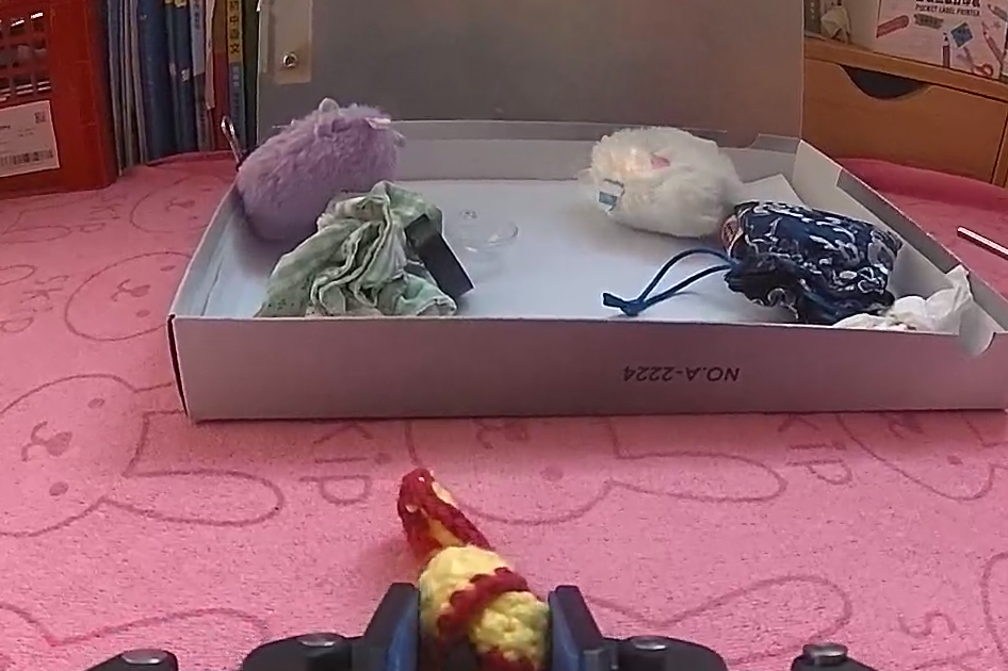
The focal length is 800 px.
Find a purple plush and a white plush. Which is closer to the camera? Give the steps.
Purple plush: at (335, 150), depth ≈ 29.8 cm
White plush: at (648, 179), depth ≈ 34.3 cm
Compare the depths: 29.8 < 34.3
Closer: purple plush
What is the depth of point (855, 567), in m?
0.193
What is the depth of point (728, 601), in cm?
18.4
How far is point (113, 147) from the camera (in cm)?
42.0
